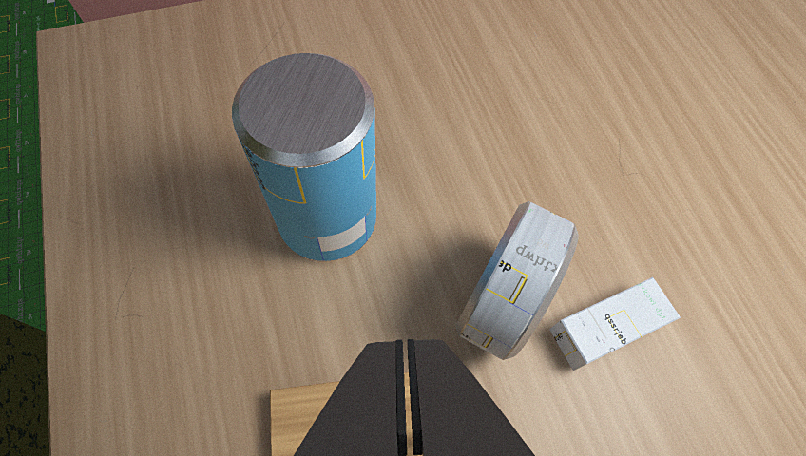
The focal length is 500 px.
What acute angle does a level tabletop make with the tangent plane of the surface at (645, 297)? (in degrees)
0

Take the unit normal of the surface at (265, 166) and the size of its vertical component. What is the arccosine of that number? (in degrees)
90

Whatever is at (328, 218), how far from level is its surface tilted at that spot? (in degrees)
90

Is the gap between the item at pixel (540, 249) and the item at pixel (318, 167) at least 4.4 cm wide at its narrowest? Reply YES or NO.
YES.

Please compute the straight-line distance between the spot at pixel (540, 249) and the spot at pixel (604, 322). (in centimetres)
8.3

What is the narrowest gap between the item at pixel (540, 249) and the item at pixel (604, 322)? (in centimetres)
1.7

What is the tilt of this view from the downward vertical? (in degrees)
25

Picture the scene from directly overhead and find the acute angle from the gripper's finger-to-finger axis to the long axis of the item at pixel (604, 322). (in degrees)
22

